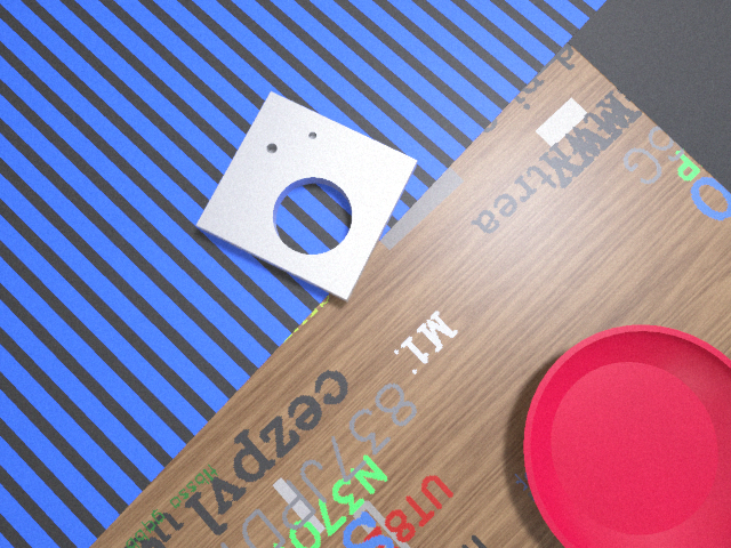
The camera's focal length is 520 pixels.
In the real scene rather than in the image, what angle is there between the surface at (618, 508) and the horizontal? 0°
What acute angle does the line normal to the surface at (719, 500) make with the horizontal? 53°
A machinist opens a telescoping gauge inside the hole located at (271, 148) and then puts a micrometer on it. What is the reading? 6 millimetres
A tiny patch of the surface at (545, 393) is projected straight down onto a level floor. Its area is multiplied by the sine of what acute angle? 41°
